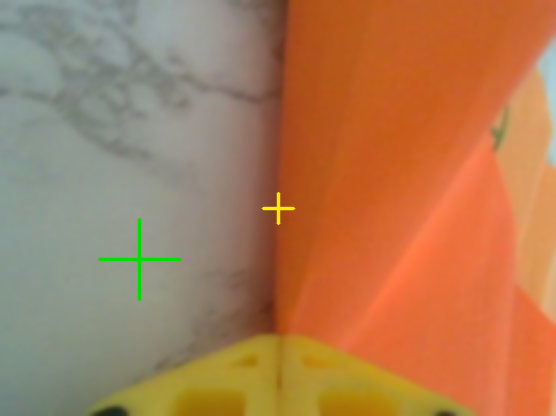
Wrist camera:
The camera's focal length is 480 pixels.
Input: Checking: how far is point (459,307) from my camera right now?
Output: 18.8 centimeters
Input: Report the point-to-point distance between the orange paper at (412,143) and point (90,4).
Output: 6.9 centimeters
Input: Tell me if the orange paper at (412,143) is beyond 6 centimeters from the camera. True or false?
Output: true
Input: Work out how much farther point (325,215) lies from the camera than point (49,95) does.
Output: 3.0 centimeters
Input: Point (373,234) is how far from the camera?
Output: 10.7 centimeters
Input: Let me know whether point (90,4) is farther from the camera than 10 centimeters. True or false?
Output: false
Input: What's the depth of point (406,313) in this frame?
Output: 15.2 centimeters
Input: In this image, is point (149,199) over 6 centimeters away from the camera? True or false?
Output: true
